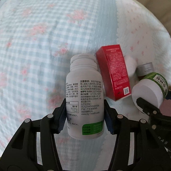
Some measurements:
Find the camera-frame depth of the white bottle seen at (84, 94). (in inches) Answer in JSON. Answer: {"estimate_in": 3.6}
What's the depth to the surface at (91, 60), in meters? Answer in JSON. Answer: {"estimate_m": 0.110}
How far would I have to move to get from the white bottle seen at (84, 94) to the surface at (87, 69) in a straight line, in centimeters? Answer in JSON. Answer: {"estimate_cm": 3.2}
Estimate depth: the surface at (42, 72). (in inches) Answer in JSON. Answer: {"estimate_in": 6.1}
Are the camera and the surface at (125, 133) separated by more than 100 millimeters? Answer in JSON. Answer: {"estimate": false}
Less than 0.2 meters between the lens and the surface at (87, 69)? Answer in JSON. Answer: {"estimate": true}
